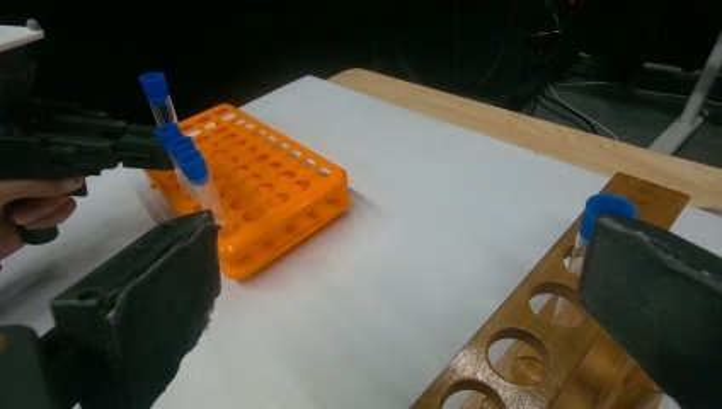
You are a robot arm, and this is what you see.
Input: What's the distance from my viewpoint to the spot at x=487, y=132?
Output: approximately 0.453m
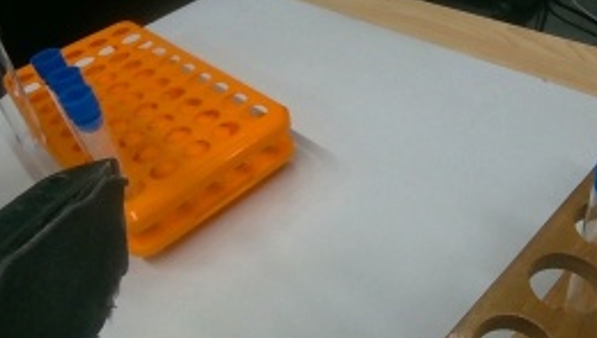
Input: What's the distance from my viewpoint to the spot at x=136, y=44?
Output: approximately 0.423m
